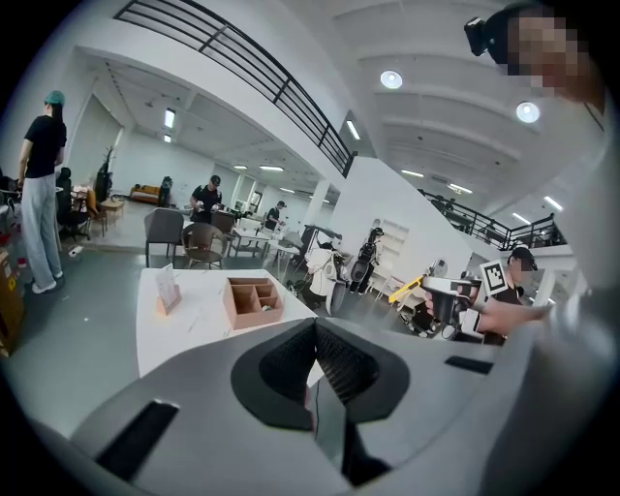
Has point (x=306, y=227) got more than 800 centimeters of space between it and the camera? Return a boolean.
False

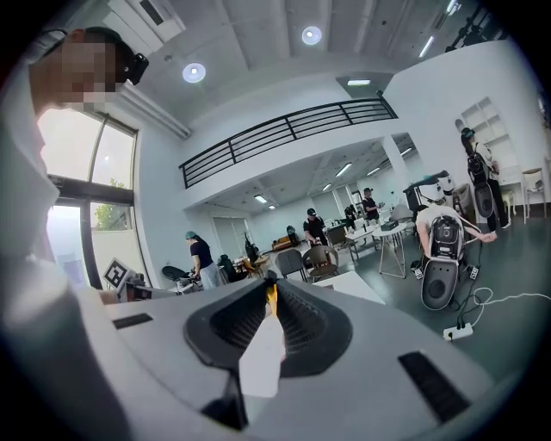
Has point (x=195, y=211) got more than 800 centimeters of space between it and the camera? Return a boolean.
False

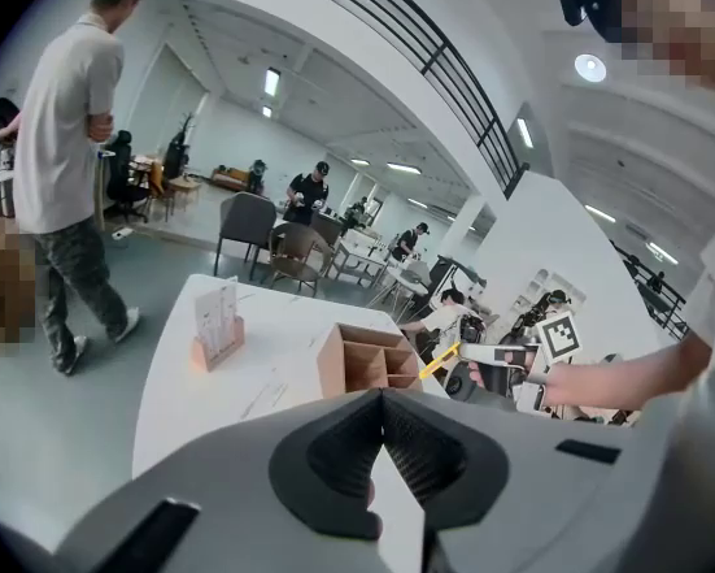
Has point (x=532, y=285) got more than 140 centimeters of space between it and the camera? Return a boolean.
True

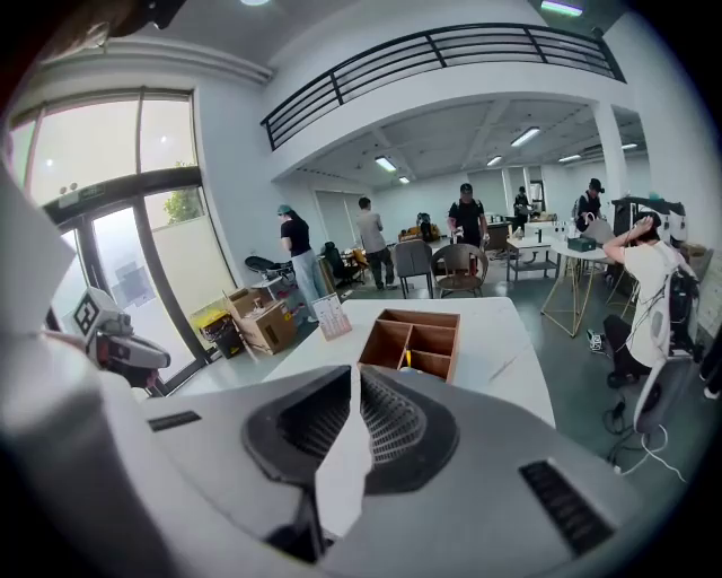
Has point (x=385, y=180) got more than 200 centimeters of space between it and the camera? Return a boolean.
True

